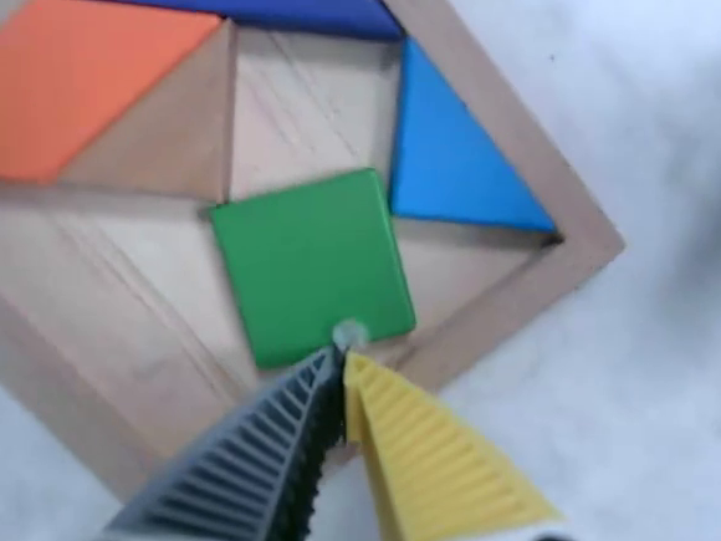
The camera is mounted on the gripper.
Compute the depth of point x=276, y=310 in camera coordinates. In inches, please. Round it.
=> 5 inches.
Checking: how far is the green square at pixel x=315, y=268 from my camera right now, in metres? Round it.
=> 0.12 metres.
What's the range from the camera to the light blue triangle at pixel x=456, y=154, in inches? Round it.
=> 4 inches.
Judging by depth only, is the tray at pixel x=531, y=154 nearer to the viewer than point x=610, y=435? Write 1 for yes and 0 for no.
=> 1
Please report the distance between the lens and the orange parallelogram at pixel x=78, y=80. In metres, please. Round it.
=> 0.11 metres.
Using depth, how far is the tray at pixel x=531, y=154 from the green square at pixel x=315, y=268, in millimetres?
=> 51 millimetres.
